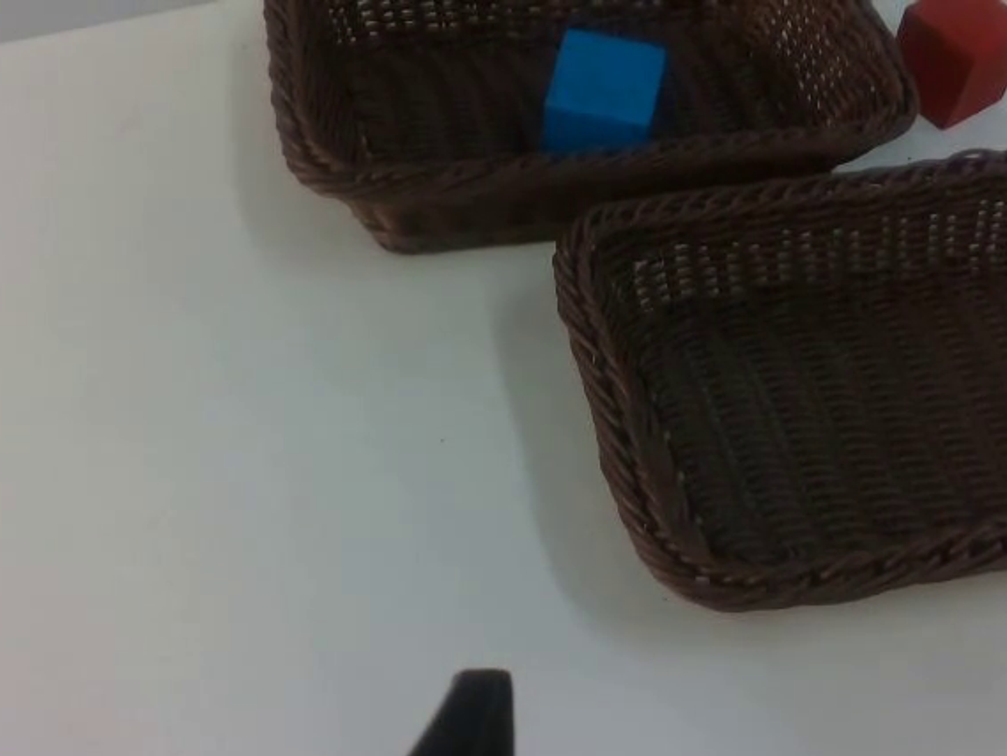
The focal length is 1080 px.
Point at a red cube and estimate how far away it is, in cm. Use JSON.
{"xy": [961, 45], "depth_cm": 56.0}
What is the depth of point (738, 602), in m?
0.371
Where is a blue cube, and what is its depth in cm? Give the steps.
Position in the image: (607, 78)
Edges: (550, 87), (654, 109)
Span in pixels = √((654 - 550)² + (109 - 87)²) = 106 px
Actual span ≈ 4.8 cm
Depth = focal length · actual span / span in pixels = 1080 · 4.8 / 106 = 48.9 cm
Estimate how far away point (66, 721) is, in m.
0.394
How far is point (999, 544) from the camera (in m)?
0.385
